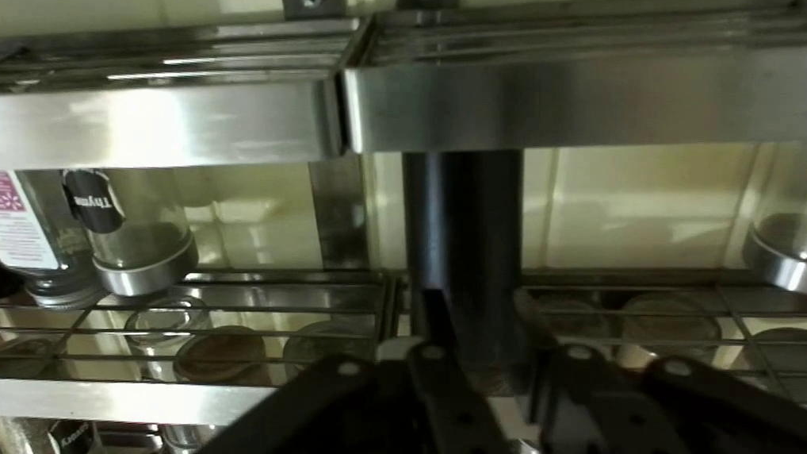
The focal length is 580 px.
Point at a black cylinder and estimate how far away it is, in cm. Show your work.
Position in the image: (461, 185)
Edge pixels: (408, 260), (520, 257)
Apparent span = √((520 - 408)² + (260 - 257)²) = 112 px
True span ≈ 3.8 cm
Depth = focal length · true span / apparent span = 580 · 3.8 / 112 = 19.7 cm
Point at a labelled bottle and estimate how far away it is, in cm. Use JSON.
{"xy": [17, 202], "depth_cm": 23.9}
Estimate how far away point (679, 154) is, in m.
0.25
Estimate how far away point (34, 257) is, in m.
0.26
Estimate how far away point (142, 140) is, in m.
0.18
